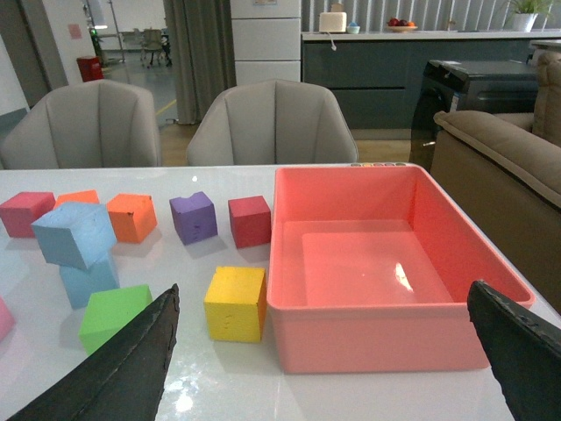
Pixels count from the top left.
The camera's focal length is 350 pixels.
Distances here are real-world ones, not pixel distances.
distance between pixel column 274, row 137 and pixel column 346, row 217: 21.2 inches.
3D distance between pixel column 217, row 250 and pixel column 204, row 401: 10.1 inches.
closest between pixel column 217, row 250 and pixel column 274, row 137: Pixel column 217, row 250.
Distance (pixel column 521, row 395, pixel column 110, row 324): 14.3 inches.
pixel column 204, row 401 observed depth: 13.8 inches.
nearer of pixel column 346, row 217 and pixel column 110, row 324: Pixel column 110, row 324.
foreground pick, pixel column 372, row 334 vs pixel column 521, row 395: Pixel column 521, row 395.
